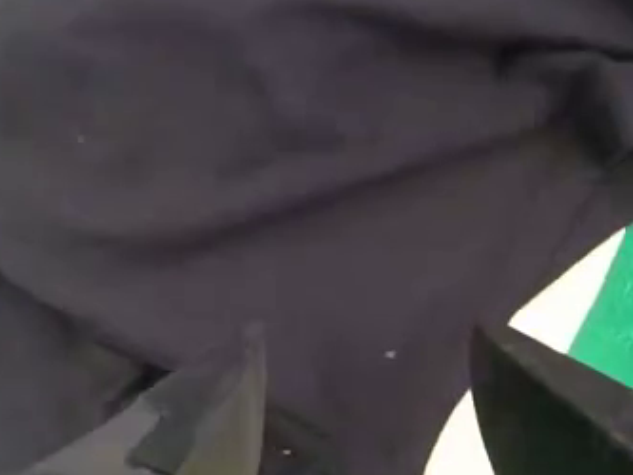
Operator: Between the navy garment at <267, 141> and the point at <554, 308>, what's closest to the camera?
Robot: The navy garment at <267, 141>.
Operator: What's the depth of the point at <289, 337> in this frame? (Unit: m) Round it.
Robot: ~0.19 meters.
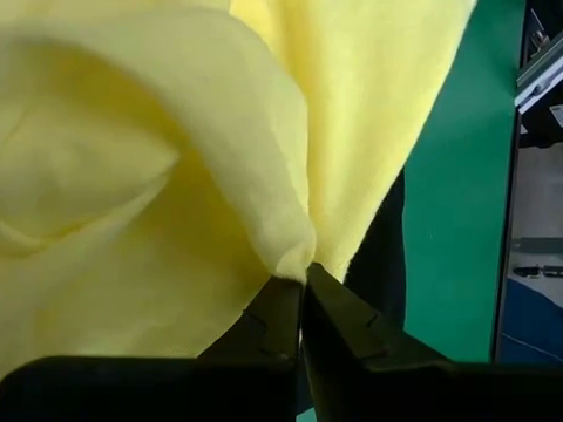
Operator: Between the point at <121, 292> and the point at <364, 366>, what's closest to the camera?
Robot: The point at <364, 366>.
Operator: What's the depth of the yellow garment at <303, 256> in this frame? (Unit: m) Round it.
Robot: ~0.11 meters.
